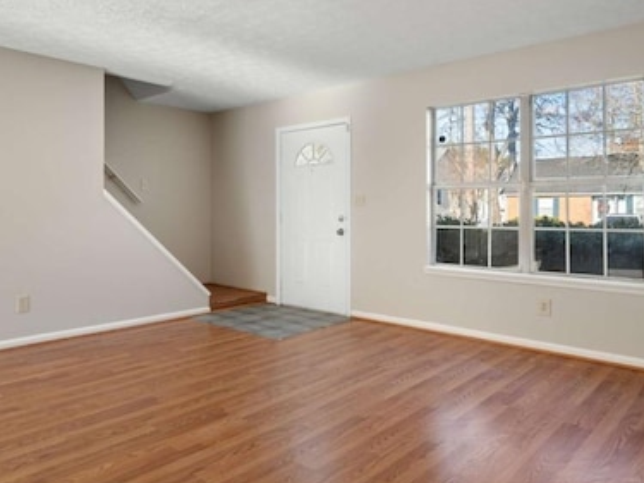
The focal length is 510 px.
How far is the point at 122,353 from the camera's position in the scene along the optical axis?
3.94 m

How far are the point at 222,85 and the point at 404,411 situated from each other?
377 cm

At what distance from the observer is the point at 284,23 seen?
3.62m

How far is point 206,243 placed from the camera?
22.6ft

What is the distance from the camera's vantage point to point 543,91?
14.8ft

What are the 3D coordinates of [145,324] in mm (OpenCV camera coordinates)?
(-1799, 835, 4928)

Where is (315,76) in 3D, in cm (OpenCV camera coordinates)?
(-9, -166, 510)

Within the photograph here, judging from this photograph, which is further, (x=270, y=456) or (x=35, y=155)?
(x=35, y=155)

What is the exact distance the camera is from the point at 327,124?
222 inches

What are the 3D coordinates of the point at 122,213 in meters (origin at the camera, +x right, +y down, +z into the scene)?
(-1.95, -0.27, 4.69)

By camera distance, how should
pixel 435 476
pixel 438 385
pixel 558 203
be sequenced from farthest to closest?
pixel 558 203 > pixel 438 385 > pixel 435 476

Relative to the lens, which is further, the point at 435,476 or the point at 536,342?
the point at 536,342

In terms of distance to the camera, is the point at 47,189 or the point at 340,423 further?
the point at 47,189

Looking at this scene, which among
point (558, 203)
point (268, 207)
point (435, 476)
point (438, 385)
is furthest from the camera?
point (268, 207)

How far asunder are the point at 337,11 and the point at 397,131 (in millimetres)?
1894

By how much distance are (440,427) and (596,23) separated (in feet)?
10.2

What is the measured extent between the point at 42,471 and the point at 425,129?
13.8 ft

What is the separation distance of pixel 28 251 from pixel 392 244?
3.43 metres

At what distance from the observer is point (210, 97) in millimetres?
5798

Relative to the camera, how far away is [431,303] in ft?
16.6

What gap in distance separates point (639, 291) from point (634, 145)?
1.09 metres

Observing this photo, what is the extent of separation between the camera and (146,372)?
3.51 metres

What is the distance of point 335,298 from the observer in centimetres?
573
